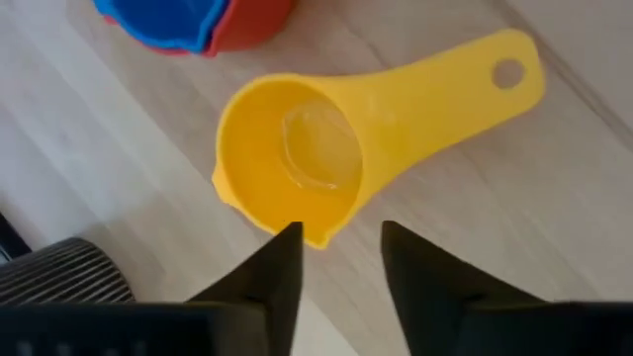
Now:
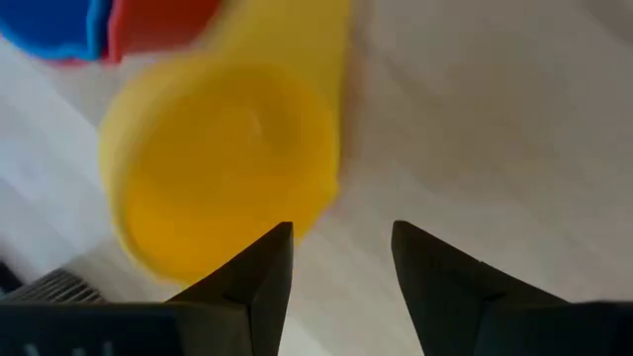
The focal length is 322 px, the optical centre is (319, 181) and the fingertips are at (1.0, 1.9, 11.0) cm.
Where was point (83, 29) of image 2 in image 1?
[195, 30]
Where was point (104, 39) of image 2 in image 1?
[209, 39]
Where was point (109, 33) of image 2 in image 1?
[213, 35]
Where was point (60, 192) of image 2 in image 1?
[94, 163]
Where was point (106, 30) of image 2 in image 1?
[212, 33]
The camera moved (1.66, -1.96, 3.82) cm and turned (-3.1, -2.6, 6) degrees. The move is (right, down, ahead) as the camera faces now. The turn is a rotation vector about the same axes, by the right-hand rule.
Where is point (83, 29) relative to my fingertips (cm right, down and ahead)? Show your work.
Match in image 1: (195, 30)
Lens distortion: small
With the camera's turn undone = (195, 30) rotated by (3.1, 2.6, -6) degrees = (192, 24)
Disparity in x = 192 − 83 = 109 px
Pixels from centre = 192 − 319 = -127 px
Depth = (focal length × move right − pixels from centre × move ahead) / disparity = (322 × 1.66 − (-127) × 3.82) / 109 = (534.52 − (-485.14)) / 109 = 1019.66 / 109 = 9.4 cm
Right of the camera ≈ -7.0 cm
Down from the camera ≈ -4.5 cm
From the fingertips = (right, down, depth) − fingertips = (-7.0, -4.5, 9.4) − (1.0, 1.9, 11.0) = (-8.0, -6.4, -1.6) cm
Would the fingertips close on that exact spot? no
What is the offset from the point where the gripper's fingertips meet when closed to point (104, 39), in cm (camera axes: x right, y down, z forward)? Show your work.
Match in image 1: (209, 39)
Lens distortion: small
With the camera's turn undone = (209, 39) rotated by (3.1, 2.6, -6) degrees = (207, 32)
Disparity in x = 207 − 104 = 103 px
Pixels from centre = 207 − 319 = -112 px
Depth = (focal length × move right − pixels from centre × move ahead) / disparity = (322 × 1.66 − (-112) × 3.82) / 103 = (534.52 − (-427.84)) / 103 = 962.36 / 103 = 9.3 cm
Right of the camera = (x − centre x) × depth / focal length = (104 − 319) × 9.3 / 322 = -6.2 cm
Down from the camera = (y − centre y) × depth / focal length = (39 − 181) × 9.3 / 322 = -4.1 cm
From the fingertips = (right, down, depth) − fingertips = (-6.2, -4.1, 9.3) − (1.0, 1.9, 11.0) = (-7.2, -6.0, -1.7) cm
Would the fingertips close on that exact spot? no
